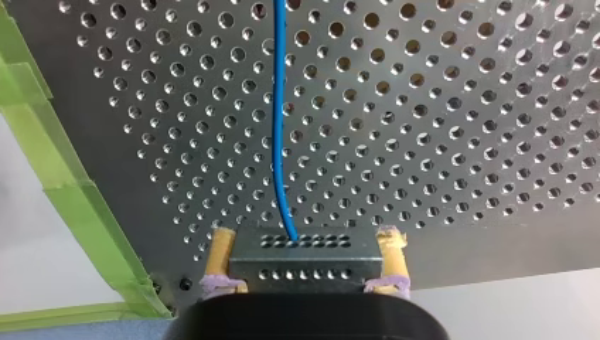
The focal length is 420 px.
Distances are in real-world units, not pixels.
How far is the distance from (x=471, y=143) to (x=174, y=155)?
20.2cm

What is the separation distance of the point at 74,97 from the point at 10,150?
74 mm

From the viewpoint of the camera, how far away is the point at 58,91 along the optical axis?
0.278 m

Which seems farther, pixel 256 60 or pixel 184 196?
pixel 184 196

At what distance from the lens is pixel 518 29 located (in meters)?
0.237

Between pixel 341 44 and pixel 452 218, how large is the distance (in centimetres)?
15.2

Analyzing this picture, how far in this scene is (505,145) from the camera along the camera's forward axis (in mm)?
276

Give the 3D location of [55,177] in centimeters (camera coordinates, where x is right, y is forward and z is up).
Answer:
(-18.2, 31.7, 0.3)

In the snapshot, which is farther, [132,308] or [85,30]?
[132,308]

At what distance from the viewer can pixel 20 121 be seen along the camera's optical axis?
0.959 ft

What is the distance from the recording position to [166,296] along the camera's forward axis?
0.379 m

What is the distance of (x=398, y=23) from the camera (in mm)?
240

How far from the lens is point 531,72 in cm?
25.0

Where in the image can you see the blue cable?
(278, 106)

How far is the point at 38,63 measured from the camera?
0.268 metres

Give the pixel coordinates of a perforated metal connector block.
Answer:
(304, 265)

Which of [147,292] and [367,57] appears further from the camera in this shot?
[147,292]

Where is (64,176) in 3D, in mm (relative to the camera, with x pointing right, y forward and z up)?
(-175, 316, 4)

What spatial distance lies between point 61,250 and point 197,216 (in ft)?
0.427
